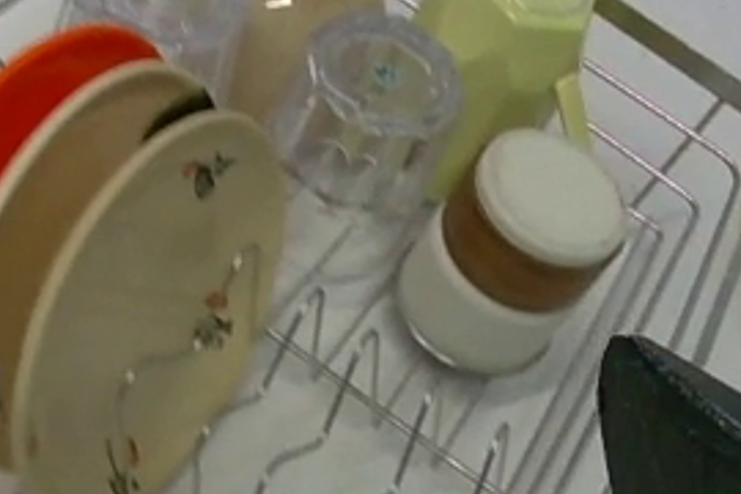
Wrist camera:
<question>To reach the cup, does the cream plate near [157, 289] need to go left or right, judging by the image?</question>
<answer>Right</answer>
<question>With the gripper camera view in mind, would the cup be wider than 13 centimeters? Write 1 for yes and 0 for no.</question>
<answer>0</answer>
